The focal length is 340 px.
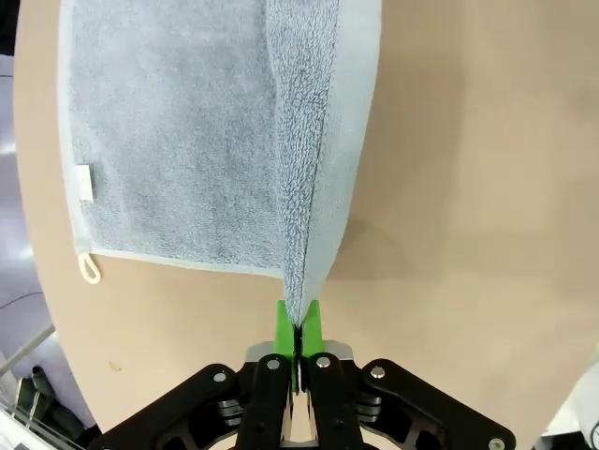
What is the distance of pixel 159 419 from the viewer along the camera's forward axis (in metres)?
0.078

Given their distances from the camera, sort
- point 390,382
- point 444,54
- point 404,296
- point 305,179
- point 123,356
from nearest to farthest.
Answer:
point 390,382, point 305,179, point 444,54, point 404,296, point 123,356

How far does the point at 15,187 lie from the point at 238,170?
6.657 ft

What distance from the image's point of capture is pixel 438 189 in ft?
0.670

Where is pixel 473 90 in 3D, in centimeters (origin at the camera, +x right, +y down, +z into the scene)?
(10.8, -8.6, 17.8)

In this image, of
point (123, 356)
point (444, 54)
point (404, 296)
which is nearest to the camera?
point (444, 54)

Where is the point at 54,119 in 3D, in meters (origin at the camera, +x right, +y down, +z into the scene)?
(-0.224, -0.102, 0.242)

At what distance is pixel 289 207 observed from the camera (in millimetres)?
132

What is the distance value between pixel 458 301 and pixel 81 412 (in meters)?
3.006

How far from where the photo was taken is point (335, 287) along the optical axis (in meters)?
0.242

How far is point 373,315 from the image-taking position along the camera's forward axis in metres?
0.244

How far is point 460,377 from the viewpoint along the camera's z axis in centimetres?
24.9

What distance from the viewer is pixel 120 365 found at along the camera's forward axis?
332 mm

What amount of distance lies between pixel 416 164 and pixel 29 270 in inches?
91.05

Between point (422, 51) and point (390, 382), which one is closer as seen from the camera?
point (390, 382)

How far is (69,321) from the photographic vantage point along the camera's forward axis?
1.079 feet

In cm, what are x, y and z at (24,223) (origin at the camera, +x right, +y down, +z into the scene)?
(-160.5, -4.1, 152.8)

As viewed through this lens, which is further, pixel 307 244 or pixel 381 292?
pixel 381 292

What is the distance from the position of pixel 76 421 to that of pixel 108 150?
309.3 cm

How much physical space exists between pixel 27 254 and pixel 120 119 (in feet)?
6.808

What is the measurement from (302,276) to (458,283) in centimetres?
14.4

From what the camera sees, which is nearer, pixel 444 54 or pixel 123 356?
pixel 444 54

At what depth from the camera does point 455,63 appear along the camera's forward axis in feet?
0.573
